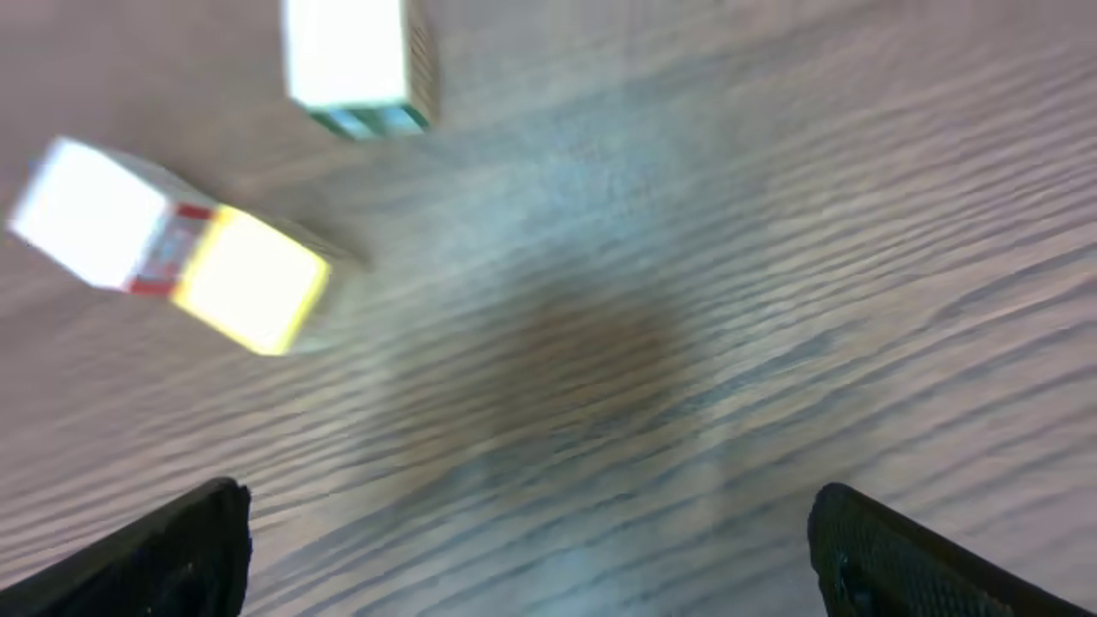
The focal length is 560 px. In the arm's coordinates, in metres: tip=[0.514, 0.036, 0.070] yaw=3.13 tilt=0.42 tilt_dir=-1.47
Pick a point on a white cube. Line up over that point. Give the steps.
White cube: pixel (108, 211)
Where the gripper would land: (557, 419)
Offset right in the picture: about -0.120 m
Offset up in the picture: about 0.059 m
Picture right, in the arm's axes = (cos(yaw), sin(yaw)) = (cos(3.13), sin(3.13)) = (-1.000, 0.012)
Picture up, in the arm's axes = (-sin(yaw), cos(yaw)) = (-0.012, -1.000)
Move = offset right * picture right + offset up * picture up = -0.120 * (-1.000, 0.012) + 0.059 * (-0.012, -1.000) = (0.119, -0.060) m
Goal = tip + move = (0.514, 0.036) + (0.119, -0.060) = (0.633, -0.024) m
Length of the move = sqrt(0.119^2 + (-0.060)^2) = 0.133 m
Lined up before moving (within 0.02 m)? 0.133 >= 0.02, so no
